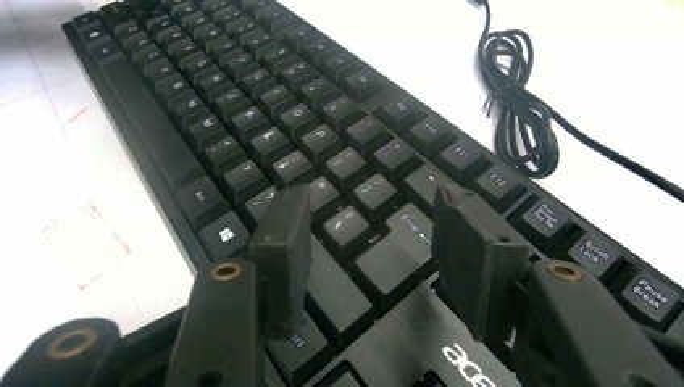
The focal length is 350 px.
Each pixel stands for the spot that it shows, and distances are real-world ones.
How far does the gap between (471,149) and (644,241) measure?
0.084 meters

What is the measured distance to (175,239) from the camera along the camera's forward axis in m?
0.157

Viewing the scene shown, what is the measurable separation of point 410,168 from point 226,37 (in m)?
0.144

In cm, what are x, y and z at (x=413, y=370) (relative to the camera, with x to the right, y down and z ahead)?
(2.2, 5.5, 10.8)

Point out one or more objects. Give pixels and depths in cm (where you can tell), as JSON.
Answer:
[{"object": "coiled cable", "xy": [518, 105]}, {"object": "Enter key", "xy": [399, 242], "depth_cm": 12.9}]

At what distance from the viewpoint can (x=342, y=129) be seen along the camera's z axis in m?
0.166

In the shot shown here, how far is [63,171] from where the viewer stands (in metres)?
0.183

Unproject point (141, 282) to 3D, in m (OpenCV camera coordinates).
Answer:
(-0.084, 0.038, 0.146)

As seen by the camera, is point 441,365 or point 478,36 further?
point 478,36

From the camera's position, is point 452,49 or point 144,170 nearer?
point 144,170

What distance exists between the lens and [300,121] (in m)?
0.166

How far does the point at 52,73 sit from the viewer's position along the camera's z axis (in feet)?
0.763

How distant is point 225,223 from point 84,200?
87mm

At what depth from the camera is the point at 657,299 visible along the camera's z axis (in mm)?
113

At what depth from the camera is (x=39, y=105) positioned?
0.214 metres

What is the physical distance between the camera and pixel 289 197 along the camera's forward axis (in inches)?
3.68

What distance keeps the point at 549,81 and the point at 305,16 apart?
0.172m

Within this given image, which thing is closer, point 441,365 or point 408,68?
point 441,365
